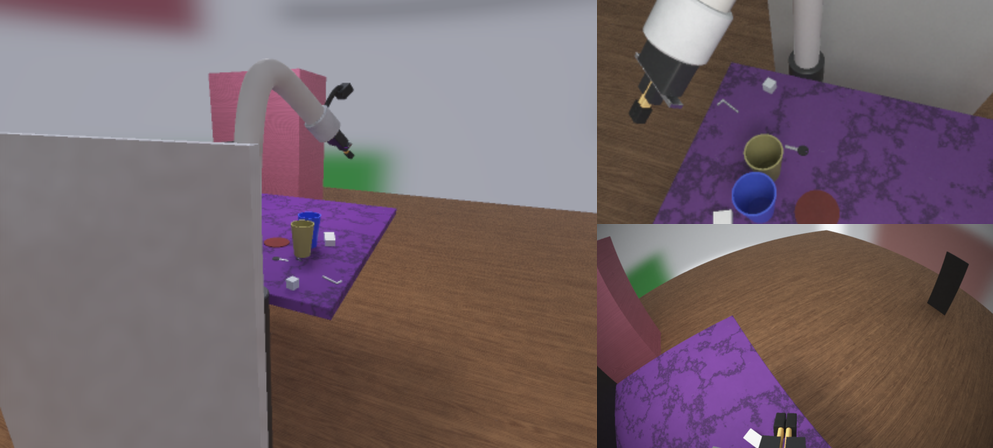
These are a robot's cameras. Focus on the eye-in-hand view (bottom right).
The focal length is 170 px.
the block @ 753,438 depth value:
14 in
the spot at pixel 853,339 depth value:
63 in
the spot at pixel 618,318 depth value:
37 in
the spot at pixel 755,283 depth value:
97 in
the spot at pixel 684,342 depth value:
25 in
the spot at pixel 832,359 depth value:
57 in
